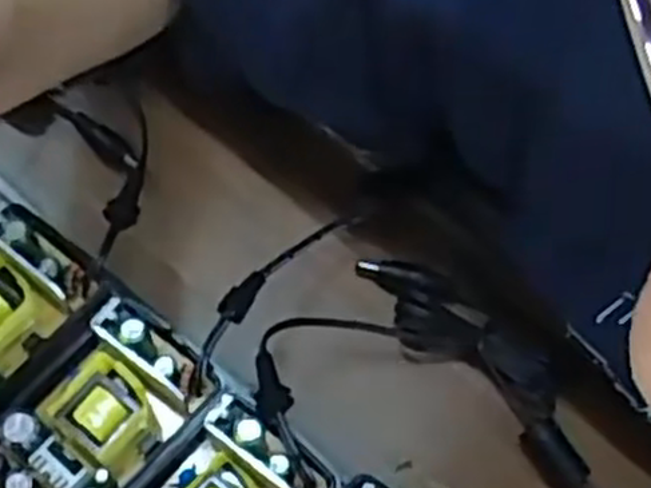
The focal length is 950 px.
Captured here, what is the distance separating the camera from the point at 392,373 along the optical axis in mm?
375

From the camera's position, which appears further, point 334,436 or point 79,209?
point 79,209

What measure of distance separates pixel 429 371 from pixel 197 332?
96mm

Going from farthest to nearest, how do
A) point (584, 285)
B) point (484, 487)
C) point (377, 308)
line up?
point (377, 308) → point (484, 487) → point (584, 285)

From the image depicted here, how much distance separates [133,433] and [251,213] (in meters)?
0.138

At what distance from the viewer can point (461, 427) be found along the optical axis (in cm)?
36.5

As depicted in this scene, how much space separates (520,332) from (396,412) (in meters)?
0.058

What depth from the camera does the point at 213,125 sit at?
0.403 meters

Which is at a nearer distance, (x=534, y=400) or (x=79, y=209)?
(x=534, y=400)

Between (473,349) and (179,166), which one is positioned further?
(179,166)

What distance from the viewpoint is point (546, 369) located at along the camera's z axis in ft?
1.203

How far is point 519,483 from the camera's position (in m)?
0.355

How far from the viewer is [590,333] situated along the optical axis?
32.2cm

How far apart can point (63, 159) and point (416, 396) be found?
0.182 meters

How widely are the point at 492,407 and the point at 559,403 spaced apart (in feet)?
0.083

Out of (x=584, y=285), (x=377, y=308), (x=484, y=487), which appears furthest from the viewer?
(x=377, y=308)

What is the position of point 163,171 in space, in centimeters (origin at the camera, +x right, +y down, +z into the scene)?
(-7.0, -3.1, 41.2)

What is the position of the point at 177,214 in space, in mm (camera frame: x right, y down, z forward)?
(-63, -12, 406)

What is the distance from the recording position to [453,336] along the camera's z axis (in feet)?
1.205

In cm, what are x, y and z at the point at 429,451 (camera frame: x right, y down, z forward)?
(4.0, 8.0, 36.2)

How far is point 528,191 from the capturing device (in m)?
0.300

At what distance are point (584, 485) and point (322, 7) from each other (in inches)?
7.72

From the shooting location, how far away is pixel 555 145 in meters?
0.285
